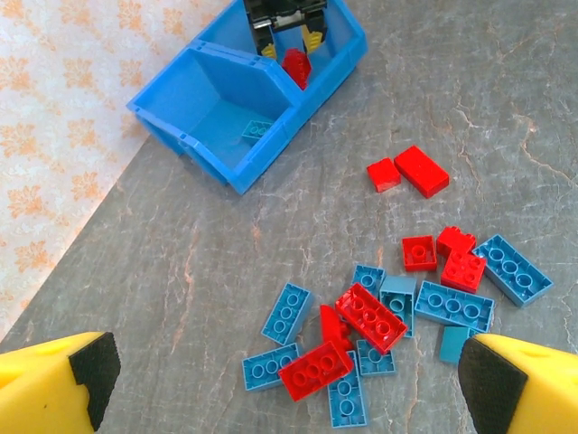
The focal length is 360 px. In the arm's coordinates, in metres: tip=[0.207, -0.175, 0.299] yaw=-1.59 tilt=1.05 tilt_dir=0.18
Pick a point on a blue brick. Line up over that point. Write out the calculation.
Blue brick: at (512, 273)
Spot straight below the gripper: (395, 415)
Error right in the picture: about 0.126 m
Error up in the picture: about 0.111 m
Picture right, in the arm's axes = (cos(yaw), sin(yaw)) = (cos(-1.59), sin(-1.59)) = (-0.019, -1.000)
Picture up, in the arm's axes = (-sin(yaw), cos(yaw)) = (1.000, -0.019)
Move = error right * picture right + error up * picture up = 0.126 * (-0.019, -1.000) + 0.111 * (1.000, -0.019) = (0.109, -0.128) m
New position = tip + move = (0.207, -0.175) + (0.109, -0.128) = (0.316, -0.303) m
Length of the move = sqrt(0.109^2 + (-0.128)^2) = 0.168 m
Lined up already (within 0.02 m)? 0.168 >= 0.02, so no
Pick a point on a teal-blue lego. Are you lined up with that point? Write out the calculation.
Teal-blue lego: at (398, 288)
Spot straight below the gripper: (395, 415)
Error right in the picture: about 0.023 m
Error up in the picture: about 0.106 m
Picture right, in the arm's axes = (cos(yaw), sin(yaw)) = (cos(-1.59), sin(-1.59)) = (-0.019, -1.000)
Picture up, in the arm's axes = (-sin(yaw), cos(yaw)) = (1.000, -0.019)
Move = error right * picture right + error up * picture up = 0.023 * (-0.019, -1.000) + 0.106 * (1.000, -0.019) = (0.106, -0.025) m
New position = tip + move = (0.207, -0.175) + (0.106, -0.025) = (0.313, -0.200) m
Length of the move = sqrt(0.106^2 + (-0.025)^2) = 0.109 m
Lined up (within 0.02 m)? 0.109 >= 0.02, so no
